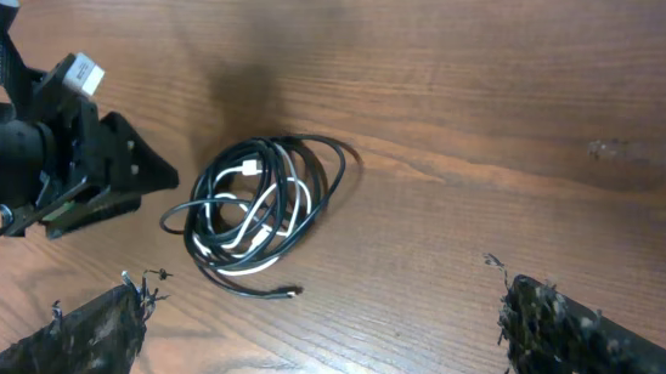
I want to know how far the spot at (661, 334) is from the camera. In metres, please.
Roughly 0.263m.
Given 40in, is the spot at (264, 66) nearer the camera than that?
Yes
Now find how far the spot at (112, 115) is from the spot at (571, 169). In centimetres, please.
Estimated: 34.7cm.
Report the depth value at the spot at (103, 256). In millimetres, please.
Close to 446mm.
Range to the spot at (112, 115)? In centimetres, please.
It's about 28.0cm away.
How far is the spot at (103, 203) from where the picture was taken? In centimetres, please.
It's roughly 27.0cm from the lens.
